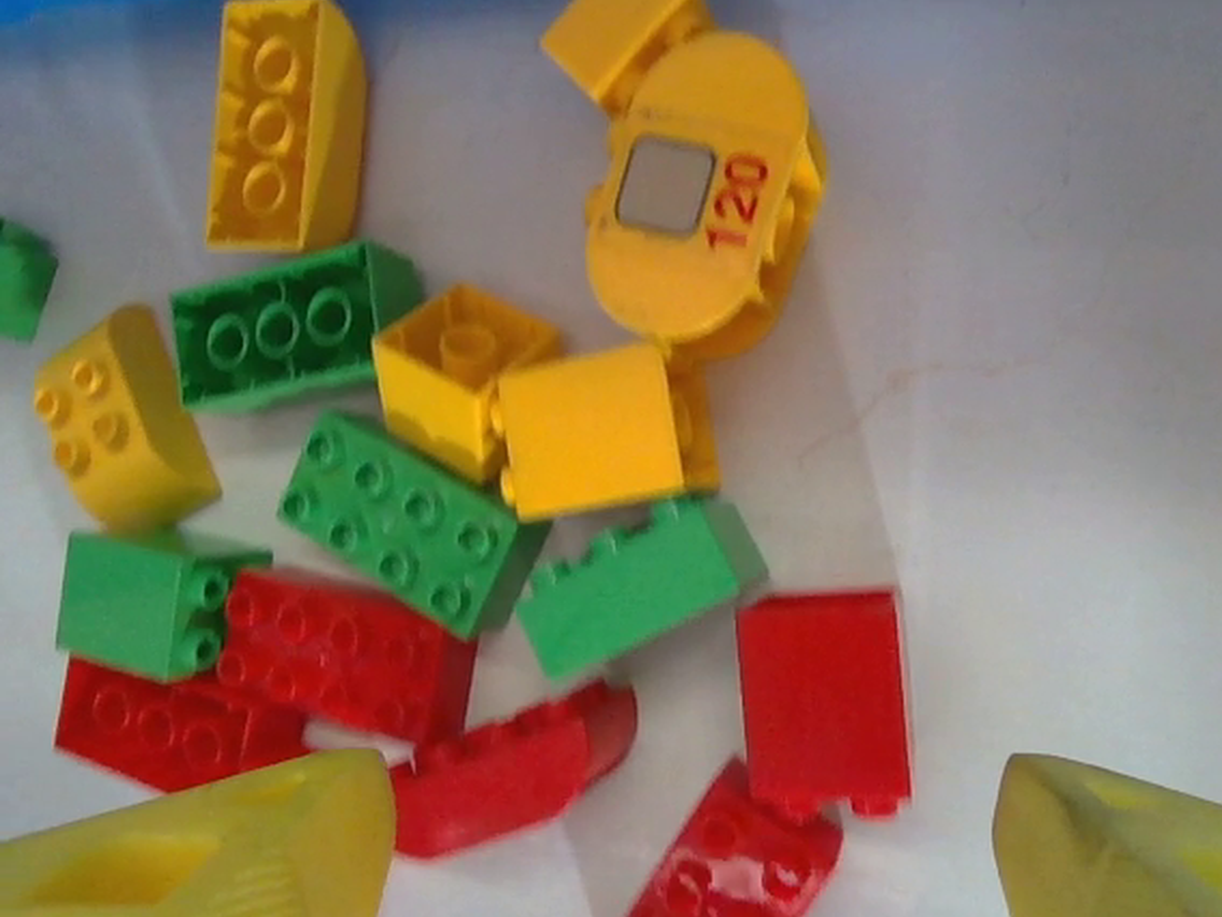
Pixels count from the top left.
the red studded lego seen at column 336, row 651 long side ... 0.064 m
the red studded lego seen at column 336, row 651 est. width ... 0.032 m
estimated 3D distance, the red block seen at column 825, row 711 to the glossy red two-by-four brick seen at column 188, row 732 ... 0.171 m
